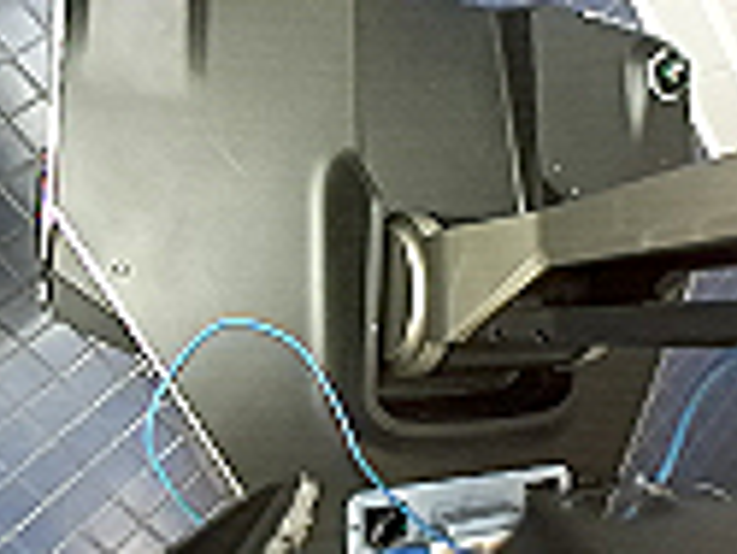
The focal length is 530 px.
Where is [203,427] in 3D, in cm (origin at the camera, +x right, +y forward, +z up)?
(-11.6, 36.8, -10.6)

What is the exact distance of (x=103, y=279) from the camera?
0.356 meters

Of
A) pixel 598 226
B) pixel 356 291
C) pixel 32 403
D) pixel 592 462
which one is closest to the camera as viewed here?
pixel 598 226

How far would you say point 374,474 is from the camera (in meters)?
0.415

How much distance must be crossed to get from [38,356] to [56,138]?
0.358m

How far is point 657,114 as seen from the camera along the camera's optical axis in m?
0.580

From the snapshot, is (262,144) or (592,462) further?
(592,462)

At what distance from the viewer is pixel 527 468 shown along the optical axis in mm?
474

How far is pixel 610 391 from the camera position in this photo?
51.3 centimetres

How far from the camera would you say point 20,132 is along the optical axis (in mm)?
603

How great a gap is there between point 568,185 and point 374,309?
0.863 ft

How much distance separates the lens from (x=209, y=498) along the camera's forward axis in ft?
2.258

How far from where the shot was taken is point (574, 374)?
474 mm

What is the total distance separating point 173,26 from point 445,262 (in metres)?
0.268

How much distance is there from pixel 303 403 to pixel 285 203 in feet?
0.505

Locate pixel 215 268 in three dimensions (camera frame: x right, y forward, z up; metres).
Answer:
(-0.112, 0.385, 0.006)

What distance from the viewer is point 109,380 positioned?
2.087 feet

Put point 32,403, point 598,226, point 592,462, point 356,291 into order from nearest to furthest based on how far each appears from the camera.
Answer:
point 598,226
point 356,291
point 592,462
point 32,403

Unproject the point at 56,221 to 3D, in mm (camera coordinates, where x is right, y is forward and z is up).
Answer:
(-210, 353, 37)

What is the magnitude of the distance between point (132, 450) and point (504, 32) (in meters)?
0.648

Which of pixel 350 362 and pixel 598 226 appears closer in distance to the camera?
pixel 598 226

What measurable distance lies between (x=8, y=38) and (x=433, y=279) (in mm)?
585

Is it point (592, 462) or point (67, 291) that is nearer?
point (67, 291)
